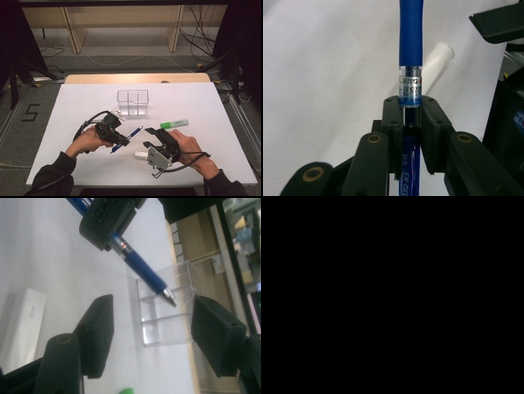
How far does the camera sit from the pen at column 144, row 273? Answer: approx. 13.4 cm
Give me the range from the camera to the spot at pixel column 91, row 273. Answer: approx. 24.5 cm
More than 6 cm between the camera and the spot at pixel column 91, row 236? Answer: yes
